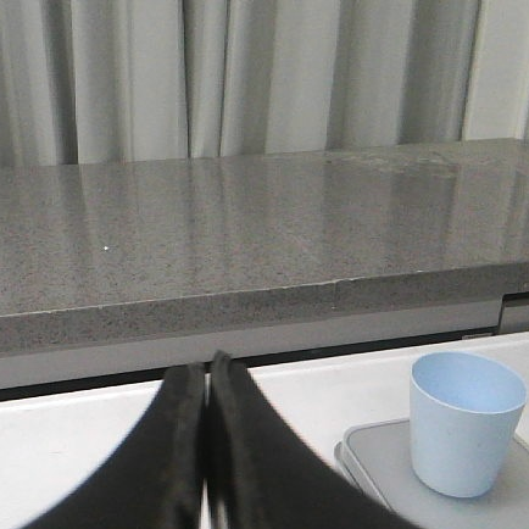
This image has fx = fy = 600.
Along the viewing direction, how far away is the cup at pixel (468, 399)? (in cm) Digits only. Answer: 44.7
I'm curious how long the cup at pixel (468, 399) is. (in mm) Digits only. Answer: 101
